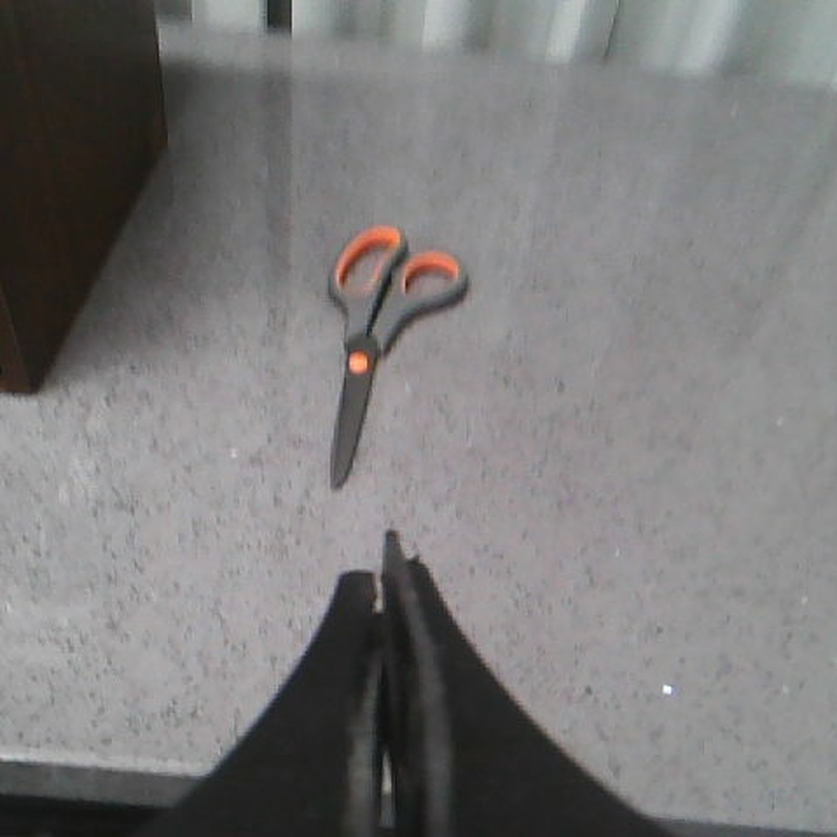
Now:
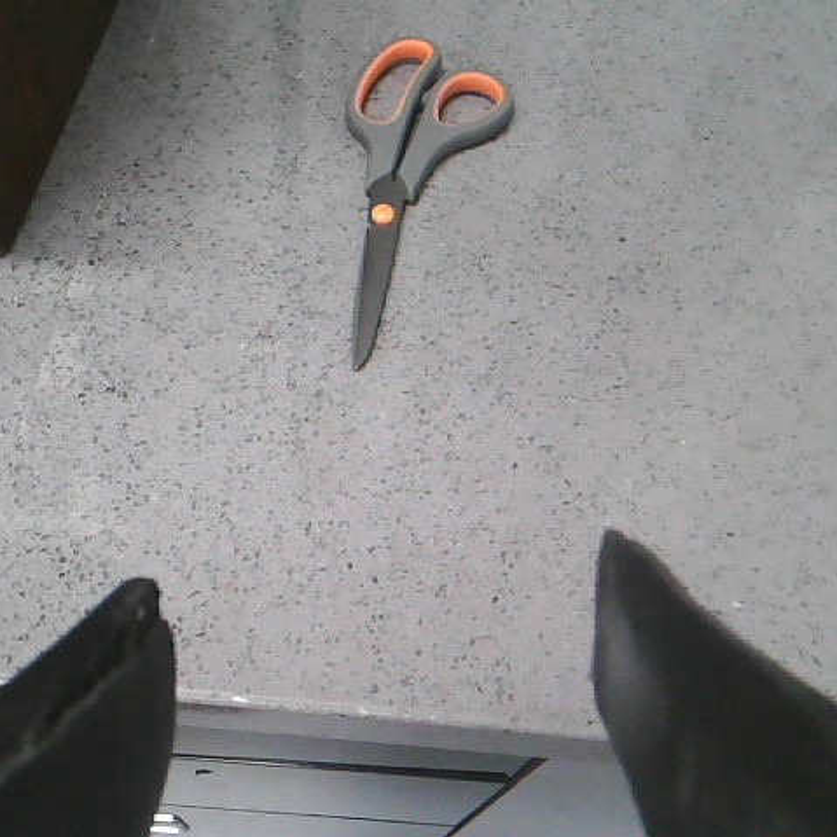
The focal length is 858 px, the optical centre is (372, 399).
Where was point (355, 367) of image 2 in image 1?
[333, 487]
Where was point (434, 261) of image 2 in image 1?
[401, 401]
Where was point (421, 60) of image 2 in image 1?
[391, 243]
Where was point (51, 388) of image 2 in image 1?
[68, 504]
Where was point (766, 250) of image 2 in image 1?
[683, 396]
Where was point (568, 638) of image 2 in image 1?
hidden
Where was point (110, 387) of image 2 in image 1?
[119, 502]
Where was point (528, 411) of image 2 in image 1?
[482, 525]
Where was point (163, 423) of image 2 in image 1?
[164, 533]
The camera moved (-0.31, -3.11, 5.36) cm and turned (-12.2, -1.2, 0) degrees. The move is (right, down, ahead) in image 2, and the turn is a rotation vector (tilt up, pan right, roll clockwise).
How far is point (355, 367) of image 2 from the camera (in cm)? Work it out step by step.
In image 1: (333, 487)
Lens distortion: small
Without the rotation = (333, 487) rotated by (12.2, 1.2, 0) degrees = (351, 304)
Disparity in y = 304 − 367 = -63 px
Pixels from centre = 304 − 399 = -95 px
Depth = (focal length × move down − pixels from centre × move ahead) ÷ disparity = (858 × (-3.11) − (-95) × 5.36) ÷ (-63) = (-2668.38 − (-509.2)) ÷ (-63) = -2159.18 ÷ (-63) = 34.3 cm
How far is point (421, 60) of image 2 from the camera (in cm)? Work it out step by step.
In image 1: (391, 243)
Lens distortion: small
Without the rotation = (391, 243) rotated by (12.2, 1.2, 0) degrees = (411, 43)
Disparity in y = 43 − 60 = -17 px
Pixels from centre = 43 − 399 = -356 px
Depth = (focal length × move down − pixels from centre × move ahead) ÷ disparity = (858 × (-3.11) − (-356) × 5.36) ÷ (-17) = (-2668.38 − (-1908.16)) ÷ (-17) = -760.22 ÷ (-17) = 44.7 cm
